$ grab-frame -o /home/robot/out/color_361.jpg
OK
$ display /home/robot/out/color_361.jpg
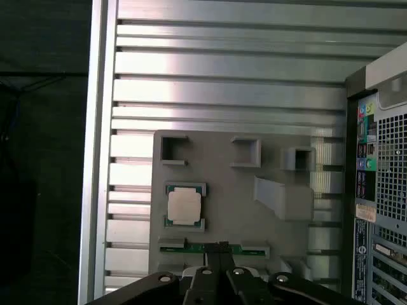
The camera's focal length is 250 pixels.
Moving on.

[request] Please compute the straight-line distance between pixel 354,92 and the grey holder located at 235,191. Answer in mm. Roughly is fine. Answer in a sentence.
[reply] It's about 202 mm.
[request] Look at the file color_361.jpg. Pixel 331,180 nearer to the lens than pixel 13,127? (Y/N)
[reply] Y.
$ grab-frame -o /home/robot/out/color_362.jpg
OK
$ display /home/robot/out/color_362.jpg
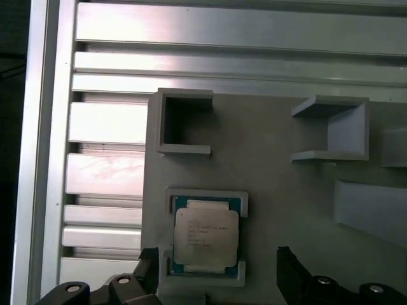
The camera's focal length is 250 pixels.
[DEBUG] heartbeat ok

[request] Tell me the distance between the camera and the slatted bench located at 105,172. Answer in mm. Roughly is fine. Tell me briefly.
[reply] Looks like 194 mm.
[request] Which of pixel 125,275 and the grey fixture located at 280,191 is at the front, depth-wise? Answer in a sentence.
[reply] Pixel 125,275 is the nearer one.
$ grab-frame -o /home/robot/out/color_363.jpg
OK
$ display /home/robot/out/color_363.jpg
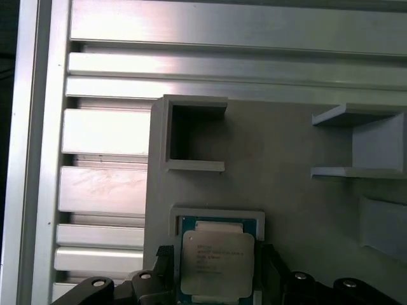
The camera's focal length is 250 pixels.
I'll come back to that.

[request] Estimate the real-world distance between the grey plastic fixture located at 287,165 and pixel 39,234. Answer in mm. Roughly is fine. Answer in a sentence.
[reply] They're about 174 mm apart.
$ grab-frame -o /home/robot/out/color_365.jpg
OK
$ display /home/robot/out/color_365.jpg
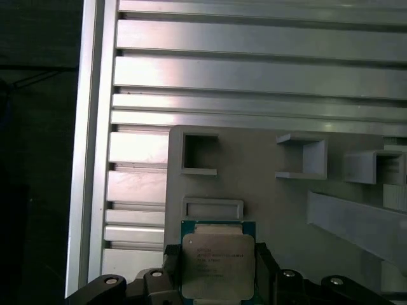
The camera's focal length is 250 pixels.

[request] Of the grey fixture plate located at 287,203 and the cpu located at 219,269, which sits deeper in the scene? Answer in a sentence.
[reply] The grey fixture plate, it's more distant.
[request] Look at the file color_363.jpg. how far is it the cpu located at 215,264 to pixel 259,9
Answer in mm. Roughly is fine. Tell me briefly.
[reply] About 173 mm apart.
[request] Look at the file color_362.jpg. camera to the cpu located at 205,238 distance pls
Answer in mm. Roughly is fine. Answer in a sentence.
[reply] It's 169 mm away.
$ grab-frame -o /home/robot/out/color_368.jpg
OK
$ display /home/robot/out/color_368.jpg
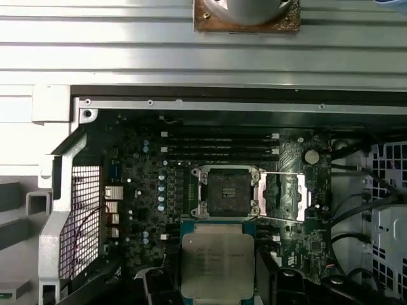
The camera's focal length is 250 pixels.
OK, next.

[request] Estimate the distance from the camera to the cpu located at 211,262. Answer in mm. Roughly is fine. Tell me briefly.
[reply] About 147 mm.
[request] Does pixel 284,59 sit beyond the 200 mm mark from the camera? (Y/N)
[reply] Y.
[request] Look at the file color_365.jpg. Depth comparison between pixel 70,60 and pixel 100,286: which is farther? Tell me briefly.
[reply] Looks like pixel 70,60.
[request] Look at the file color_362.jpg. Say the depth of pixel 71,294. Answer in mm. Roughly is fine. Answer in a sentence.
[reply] Its depth is about 93 mm.
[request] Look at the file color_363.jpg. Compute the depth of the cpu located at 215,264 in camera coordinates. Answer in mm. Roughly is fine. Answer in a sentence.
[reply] It's roughly 148 mm from the lens.
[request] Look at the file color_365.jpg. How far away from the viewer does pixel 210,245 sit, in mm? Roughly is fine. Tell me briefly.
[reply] Roughly 149 mm.
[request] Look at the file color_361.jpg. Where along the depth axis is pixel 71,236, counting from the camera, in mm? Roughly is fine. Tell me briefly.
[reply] Approximately 1191 mm.
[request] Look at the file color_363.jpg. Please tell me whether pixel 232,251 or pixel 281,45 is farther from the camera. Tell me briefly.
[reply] Pixel 281,45, I'd say.
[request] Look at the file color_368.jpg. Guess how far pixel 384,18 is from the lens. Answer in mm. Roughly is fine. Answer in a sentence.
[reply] The camera is 381 mm from pixel 384,18.
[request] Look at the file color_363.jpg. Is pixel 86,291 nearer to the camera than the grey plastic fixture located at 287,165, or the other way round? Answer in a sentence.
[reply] It's pixel 86,291.
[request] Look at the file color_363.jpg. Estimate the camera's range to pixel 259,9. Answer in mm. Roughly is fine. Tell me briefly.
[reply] Somewhere near 177 mm.
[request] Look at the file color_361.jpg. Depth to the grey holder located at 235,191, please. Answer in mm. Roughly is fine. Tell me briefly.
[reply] Close to 347 mm.
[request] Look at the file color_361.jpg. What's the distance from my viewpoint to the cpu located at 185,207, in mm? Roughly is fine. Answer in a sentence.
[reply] The cpu located at 185,207 sits about 331 mm away.
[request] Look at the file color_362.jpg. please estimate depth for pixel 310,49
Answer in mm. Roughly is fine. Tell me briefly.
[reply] 197 mm, roughly.
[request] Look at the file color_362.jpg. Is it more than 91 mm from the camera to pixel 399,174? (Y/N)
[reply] Y.
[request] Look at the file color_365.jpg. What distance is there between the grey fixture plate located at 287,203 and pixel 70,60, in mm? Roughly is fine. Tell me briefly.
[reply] Best guess: 1208 mm.
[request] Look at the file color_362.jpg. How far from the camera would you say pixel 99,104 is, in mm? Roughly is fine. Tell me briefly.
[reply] 195 mm.
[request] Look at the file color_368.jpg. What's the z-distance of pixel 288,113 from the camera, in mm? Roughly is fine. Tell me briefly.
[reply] Approximately 217 mm.
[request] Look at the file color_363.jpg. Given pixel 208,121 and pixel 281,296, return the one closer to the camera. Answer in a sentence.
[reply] The closer one is pixel 281,296.
